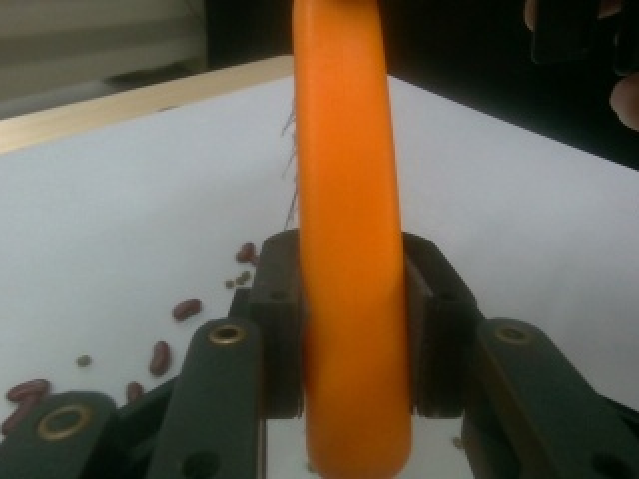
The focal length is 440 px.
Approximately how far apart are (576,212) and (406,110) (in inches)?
7.77

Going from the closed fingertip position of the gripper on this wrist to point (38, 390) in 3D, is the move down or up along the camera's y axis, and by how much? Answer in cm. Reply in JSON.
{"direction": "down", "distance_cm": 5.8}

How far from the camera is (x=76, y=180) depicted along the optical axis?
0.303 m

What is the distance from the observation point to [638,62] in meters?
0.101

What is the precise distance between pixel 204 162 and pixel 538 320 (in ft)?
0.843

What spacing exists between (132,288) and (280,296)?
0.601 ft

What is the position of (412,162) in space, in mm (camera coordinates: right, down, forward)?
(80, -67, 379)

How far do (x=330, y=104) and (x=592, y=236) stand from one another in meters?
0.310

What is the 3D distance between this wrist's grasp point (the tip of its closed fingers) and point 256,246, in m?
0.166

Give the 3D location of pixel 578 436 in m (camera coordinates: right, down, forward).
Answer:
(0.030, 0.023, 0.051)

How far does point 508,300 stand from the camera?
0.264m

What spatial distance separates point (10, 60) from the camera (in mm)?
1190

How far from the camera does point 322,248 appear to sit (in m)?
0.087

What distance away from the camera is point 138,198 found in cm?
29.6

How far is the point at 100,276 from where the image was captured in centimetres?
23.8

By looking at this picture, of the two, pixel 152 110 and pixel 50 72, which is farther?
pixel 50 72

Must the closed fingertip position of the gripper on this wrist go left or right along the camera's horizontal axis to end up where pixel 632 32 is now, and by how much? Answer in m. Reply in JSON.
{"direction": "right", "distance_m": 0.064}

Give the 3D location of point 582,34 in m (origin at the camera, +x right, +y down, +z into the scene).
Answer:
(0.072, -0.057, 0.122)

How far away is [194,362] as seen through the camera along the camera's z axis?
64 millimetres

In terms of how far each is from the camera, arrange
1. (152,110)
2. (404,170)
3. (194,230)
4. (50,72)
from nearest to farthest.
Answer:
1. (194,230)
2. (404,170)
3. (152,110)
4. (50,72)

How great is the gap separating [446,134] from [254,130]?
0.615ft

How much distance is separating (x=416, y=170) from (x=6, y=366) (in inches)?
12.17

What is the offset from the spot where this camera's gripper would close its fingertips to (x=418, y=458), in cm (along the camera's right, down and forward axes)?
(3.6, 8.5, 7.1)

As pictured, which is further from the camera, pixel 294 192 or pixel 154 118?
pixel 154 118

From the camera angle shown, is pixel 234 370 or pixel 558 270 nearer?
pixel 234 370

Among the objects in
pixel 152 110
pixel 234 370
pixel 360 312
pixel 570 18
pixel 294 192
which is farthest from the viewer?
pixel 152 110

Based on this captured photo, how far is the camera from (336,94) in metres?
0.092
